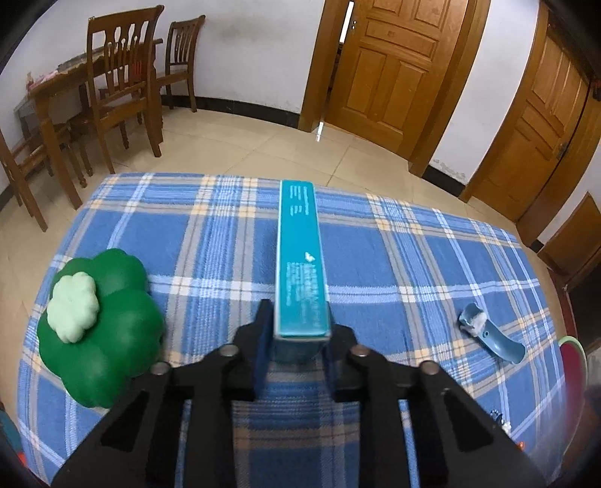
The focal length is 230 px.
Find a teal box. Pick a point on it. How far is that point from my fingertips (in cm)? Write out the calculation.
Where the fingertips would meet: pixel (297, 308), depth: about 13.1 cm
Teal box: pixel (301, 321), depth: about 8.1 cm
Ahead = object depth - fingertip depth = 8.1 - 13.1 = -5.0 cm
Right of the fingertips: about 0.1 cm
Down from the fingertips: about -0.8 cm
Straight-line distance = sqrt(ahead^2 + right^2 + down^2) = sqrt((-5.0)^2 + 0.1^2 + (-0.8)^2) = 5.1 cm
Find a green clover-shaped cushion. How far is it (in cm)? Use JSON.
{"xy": [132, 322], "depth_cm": 8.6}
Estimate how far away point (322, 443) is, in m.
0.085
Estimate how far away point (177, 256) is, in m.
0.140
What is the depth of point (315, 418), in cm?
9.3
